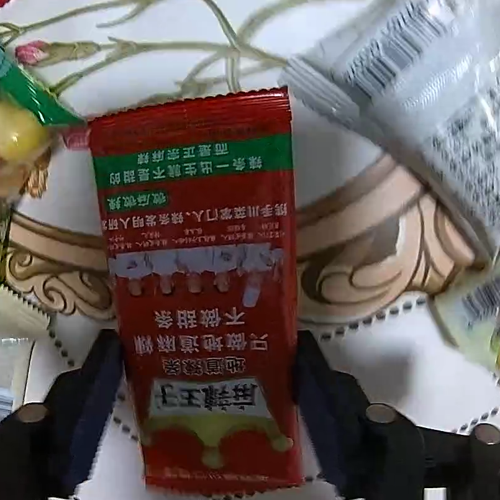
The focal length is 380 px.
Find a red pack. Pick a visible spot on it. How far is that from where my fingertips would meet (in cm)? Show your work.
Where the fingertips would meet: pixel (207, 344), depth ≈ 12.9 cm
Red pack: pixel (194, 179), depth ≈ 9.4 cm
Ahead = object depth - fingertip depth = 9.4 - 12.9 = -3.5 cm
Right of the fingertips ≈ -0.3 cm
Down from the fingertips ≈ -5.1 cm
Distance = √(ahead² + right² + down²) = √((-3.5)² + (-0.3)² + (-5.1)²) = 6.2 cm
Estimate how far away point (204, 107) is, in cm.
9.0
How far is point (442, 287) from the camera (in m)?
0.094
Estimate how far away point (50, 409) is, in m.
0.075
